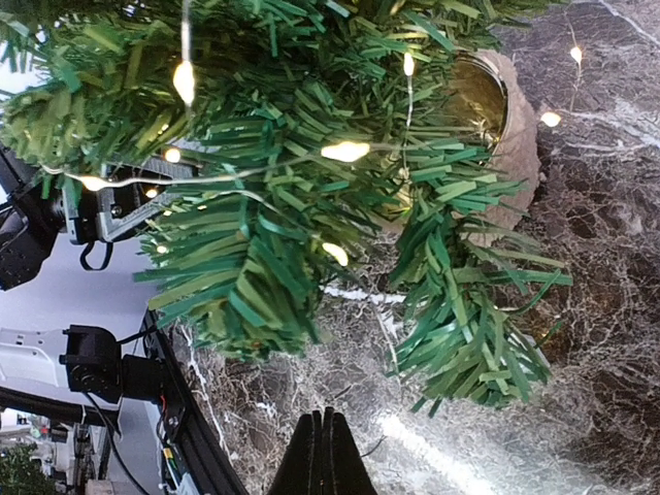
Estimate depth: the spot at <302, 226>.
8.6 centimetres.
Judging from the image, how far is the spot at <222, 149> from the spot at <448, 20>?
9.5 centimetres.
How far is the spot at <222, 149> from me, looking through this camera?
9.4 centimetres.
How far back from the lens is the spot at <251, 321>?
6.9 centimetres.
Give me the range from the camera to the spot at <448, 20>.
10.7 centimetres.
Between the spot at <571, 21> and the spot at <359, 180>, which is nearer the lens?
The spot at <359, 180>.
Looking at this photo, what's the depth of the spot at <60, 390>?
54.0 centimetres.
